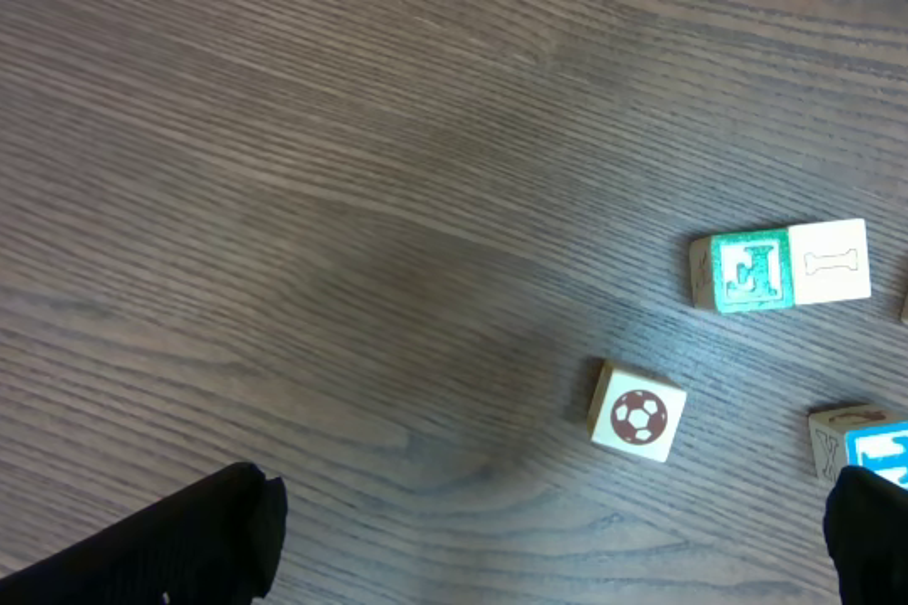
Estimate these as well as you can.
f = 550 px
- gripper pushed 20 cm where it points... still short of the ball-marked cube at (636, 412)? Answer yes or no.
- no
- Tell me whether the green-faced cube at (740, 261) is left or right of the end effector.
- right
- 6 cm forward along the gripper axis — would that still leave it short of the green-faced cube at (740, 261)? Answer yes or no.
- yes
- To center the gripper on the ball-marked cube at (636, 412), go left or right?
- right
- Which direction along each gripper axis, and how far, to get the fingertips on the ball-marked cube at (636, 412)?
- right: 4.0 cm, down: 5.8 cm, forward: 10.0 cm
